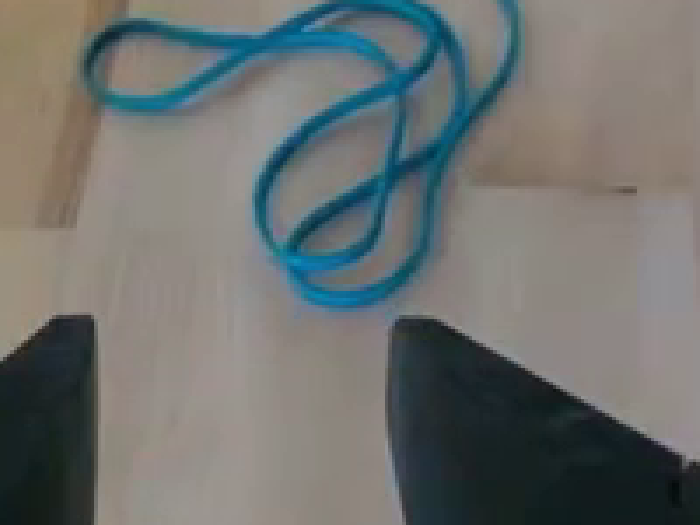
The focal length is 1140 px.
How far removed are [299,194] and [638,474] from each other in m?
0.179

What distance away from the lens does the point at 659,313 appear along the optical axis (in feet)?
0.760

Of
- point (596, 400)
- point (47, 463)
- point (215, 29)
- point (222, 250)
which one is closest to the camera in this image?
point (47, 463)

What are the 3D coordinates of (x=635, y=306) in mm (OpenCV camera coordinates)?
(53, 8, 232)

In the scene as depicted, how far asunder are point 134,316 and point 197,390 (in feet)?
0.075

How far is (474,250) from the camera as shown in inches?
9.52

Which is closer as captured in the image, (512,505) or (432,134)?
(512,505)

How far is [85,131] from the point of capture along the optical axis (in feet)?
0.881

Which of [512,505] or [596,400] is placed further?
[596,400]

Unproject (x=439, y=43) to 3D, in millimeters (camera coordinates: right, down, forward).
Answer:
(20, -51, 267)

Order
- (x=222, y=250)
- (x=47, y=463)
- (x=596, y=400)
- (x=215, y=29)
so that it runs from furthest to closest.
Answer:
(x=215, y=29)
(x=222, y=250)
(x=596, y=400)
(x=47, y=463)

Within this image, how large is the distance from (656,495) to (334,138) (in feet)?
0.624

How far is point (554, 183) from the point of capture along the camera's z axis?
248 mm

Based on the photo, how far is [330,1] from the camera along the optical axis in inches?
10.89

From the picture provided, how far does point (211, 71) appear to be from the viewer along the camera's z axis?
271mm

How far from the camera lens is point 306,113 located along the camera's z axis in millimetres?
264

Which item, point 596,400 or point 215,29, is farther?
point 215,29

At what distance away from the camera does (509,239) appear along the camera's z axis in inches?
9.54

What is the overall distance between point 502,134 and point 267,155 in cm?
5.1

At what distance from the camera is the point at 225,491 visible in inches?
8.73

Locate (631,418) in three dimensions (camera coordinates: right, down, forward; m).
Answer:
(0.050, 0.028, 0.222)

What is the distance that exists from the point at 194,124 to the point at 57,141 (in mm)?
34

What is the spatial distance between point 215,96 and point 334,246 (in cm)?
5.2
